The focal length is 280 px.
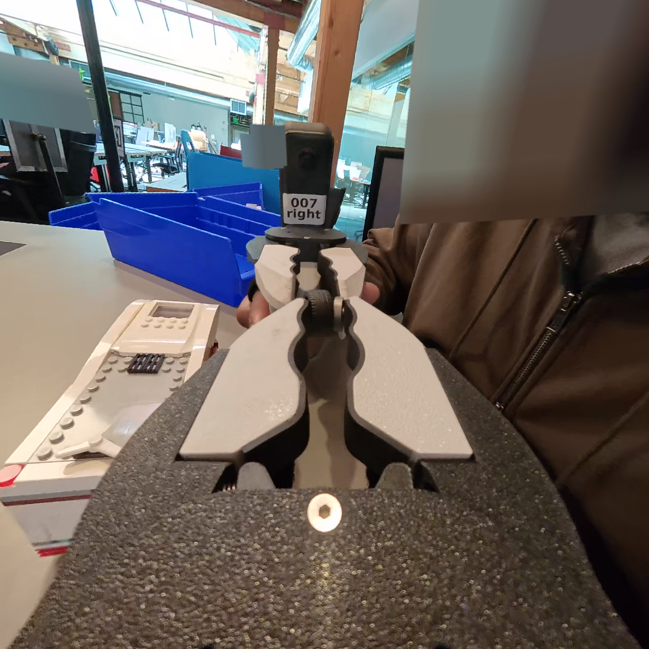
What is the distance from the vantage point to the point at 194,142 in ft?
15.748

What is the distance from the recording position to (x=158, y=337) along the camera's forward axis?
0.639ft

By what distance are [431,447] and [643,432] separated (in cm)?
21.3

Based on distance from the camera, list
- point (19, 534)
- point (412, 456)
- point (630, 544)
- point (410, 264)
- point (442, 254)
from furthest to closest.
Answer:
point (410, 264)
point (442, 254)
point (630, 544)
point (19, 534)
point (412, 456)

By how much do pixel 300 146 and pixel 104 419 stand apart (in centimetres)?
22.3

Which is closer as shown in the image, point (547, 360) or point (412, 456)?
point (412, 456)

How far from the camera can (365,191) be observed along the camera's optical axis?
478.1 centimetres

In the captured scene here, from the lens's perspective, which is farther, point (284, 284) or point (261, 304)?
point (261, 304)

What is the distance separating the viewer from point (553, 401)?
22.4 centimetres

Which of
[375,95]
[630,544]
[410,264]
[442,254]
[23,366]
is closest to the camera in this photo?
[630,544]

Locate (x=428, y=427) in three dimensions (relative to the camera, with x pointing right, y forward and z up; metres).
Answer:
(0.026, 0.069, -0.025)

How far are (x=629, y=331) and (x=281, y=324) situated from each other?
238 millimetres

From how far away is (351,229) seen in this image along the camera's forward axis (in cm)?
418.7

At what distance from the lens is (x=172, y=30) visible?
15.363 ft

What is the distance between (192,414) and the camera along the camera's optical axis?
0.237 ft

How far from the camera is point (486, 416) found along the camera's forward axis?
2.80 inches

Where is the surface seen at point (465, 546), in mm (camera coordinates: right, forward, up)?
(23, 46, -36)

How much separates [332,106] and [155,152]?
14.421 ft

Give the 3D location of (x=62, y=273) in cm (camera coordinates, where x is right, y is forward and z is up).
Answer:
(-38.1, 40.9, 7.4)

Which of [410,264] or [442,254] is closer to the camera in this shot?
[442,254]

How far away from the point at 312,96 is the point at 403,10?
9.200 ft

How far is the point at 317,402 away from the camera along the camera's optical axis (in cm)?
27.5

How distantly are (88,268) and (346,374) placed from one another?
43.5 cm
